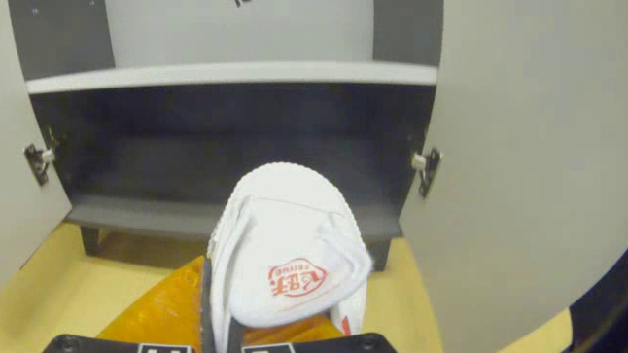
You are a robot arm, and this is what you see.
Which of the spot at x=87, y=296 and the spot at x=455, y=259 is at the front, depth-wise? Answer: The spot at x=455, y=259, it seems.
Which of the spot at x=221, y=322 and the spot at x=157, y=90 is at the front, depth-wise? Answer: The spot at x=221, y=322, it seems.
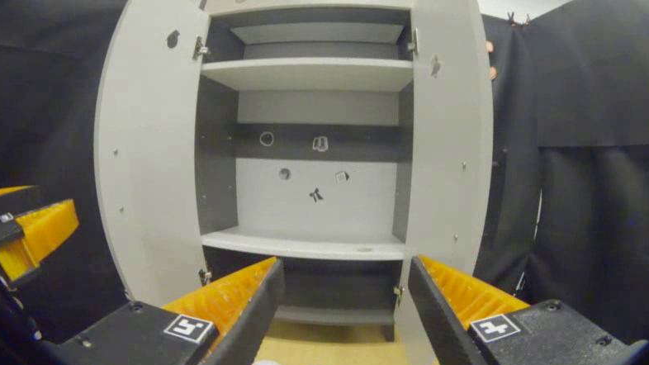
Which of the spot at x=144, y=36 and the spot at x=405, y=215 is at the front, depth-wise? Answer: The spot at x=144, y=36, it seems.
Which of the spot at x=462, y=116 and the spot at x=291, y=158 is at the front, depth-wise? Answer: The spot at x=462, y=116, it seems.
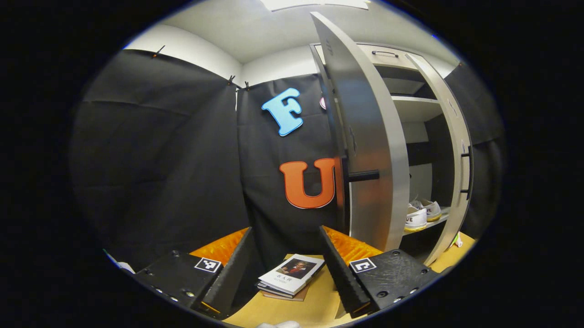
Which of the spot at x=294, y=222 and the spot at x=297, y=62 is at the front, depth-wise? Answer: The spot at x=294, y=222, it seems.
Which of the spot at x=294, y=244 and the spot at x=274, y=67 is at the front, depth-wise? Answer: The spot at x=294, y=244, it seems.
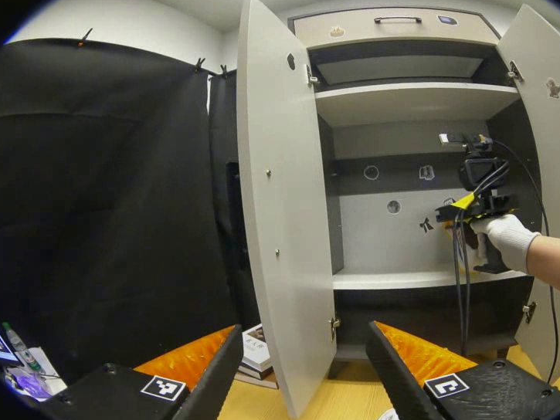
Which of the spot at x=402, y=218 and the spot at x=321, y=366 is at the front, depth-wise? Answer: The spot at x=321, y=366, it seems.
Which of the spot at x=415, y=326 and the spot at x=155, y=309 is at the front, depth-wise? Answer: The spot at x=415, y=326, it seems.
